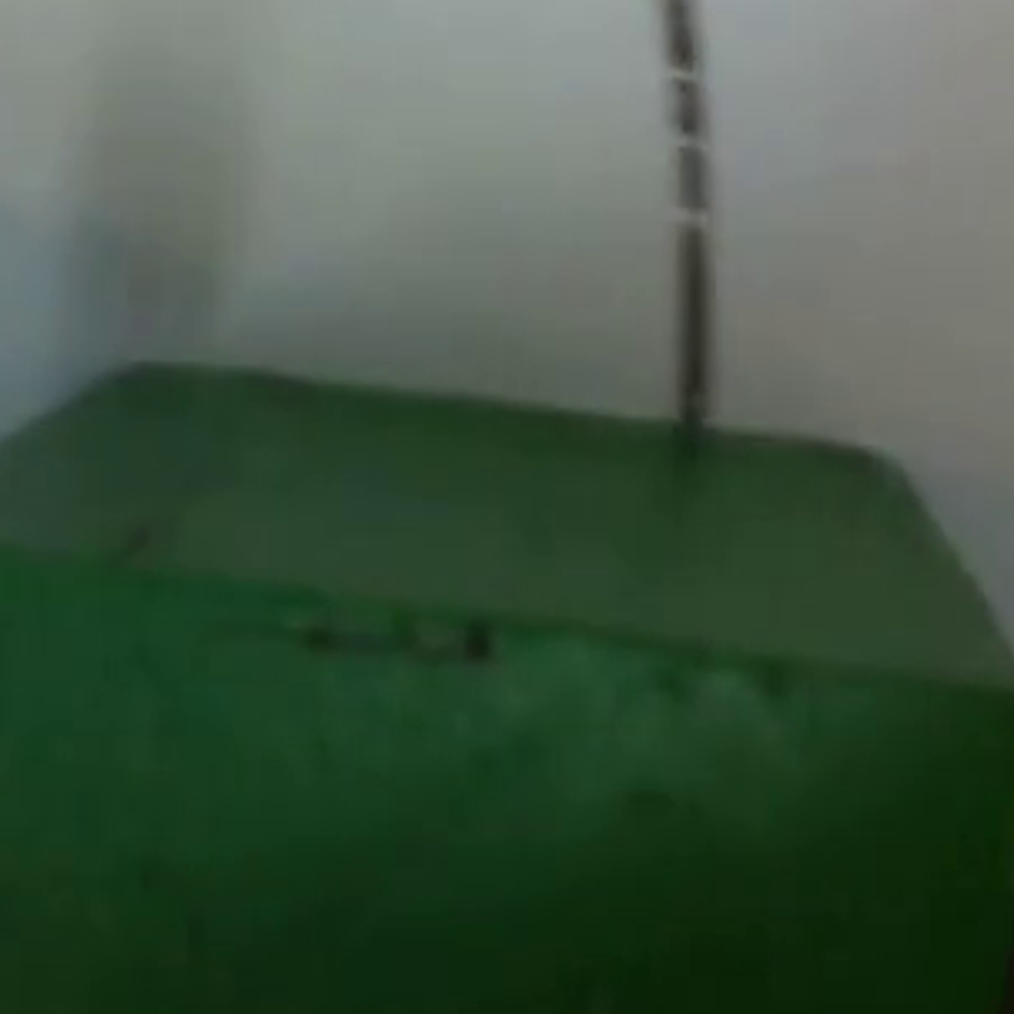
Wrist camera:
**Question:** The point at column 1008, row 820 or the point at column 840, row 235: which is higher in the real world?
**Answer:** point at column 1008, row 820

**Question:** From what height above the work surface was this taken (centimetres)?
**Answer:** 14.1

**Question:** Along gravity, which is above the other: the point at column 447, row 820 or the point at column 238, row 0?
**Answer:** point at column 447, row 820

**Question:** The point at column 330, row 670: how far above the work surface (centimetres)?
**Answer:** 5.1

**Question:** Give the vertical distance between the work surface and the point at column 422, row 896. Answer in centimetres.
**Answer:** 5.2

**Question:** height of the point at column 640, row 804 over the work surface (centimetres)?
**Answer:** 5.1

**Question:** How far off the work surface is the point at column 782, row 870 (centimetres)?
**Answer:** 5.1

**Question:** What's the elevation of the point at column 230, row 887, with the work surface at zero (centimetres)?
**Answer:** 5.2

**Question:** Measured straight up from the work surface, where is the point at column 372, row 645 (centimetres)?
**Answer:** 5.1

